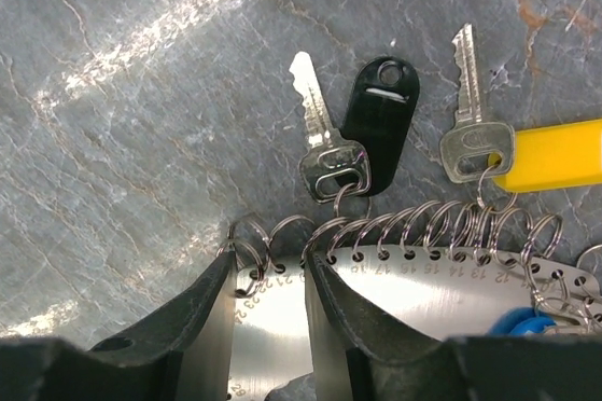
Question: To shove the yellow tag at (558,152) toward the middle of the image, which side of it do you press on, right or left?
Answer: right

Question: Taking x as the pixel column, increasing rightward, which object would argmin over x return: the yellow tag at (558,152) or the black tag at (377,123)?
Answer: the black tag

